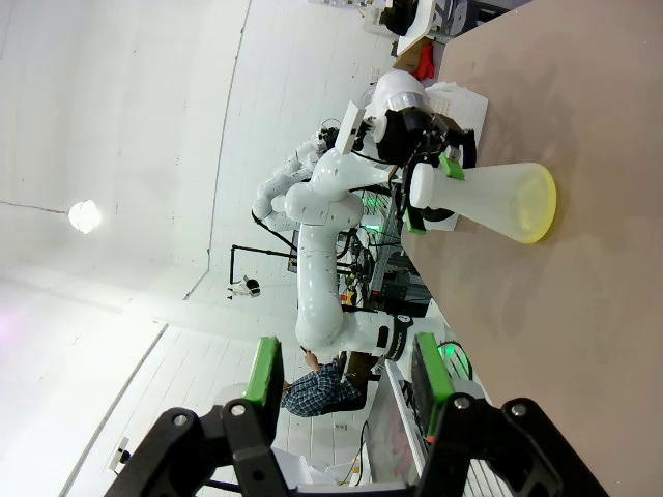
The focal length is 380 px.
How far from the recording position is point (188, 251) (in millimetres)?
4721

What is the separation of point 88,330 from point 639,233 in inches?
165.15

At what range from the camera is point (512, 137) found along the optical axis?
0.527 metres

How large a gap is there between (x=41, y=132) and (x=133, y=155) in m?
1.568

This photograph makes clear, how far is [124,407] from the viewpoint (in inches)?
103.00

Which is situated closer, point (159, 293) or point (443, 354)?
point (443, 354)

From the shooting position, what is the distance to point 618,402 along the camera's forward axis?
250 millimetres

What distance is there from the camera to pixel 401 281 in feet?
7.279

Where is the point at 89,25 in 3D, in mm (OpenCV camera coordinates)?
(-3086, -2913, 3397)

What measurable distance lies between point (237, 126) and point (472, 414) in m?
4.447

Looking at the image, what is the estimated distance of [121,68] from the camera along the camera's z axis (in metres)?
3.701

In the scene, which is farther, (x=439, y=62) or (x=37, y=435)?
(x=439, y=62)

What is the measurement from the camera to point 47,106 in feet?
12.188

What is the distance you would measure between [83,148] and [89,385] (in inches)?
122.32

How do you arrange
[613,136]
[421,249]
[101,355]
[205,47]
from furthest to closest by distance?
1. [205,47]
2. [101,355]
3. [421,249]
4. [613,136]

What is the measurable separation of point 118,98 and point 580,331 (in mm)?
4992

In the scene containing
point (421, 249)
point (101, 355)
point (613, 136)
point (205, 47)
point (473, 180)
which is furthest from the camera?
point (205, 47)

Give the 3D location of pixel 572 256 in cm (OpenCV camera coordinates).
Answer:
(26.9, 0.1, 36.3)

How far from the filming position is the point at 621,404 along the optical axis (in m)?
0.247

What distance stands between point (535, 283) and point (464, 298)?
0.198 metres

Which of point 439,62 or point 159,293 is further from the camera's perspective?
point 159,293

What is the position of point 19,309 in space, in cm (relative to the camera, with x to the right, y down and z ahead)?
(-358.4, 61.8, 318.9)

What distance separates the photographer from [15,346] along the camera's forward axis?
2715 millimetres
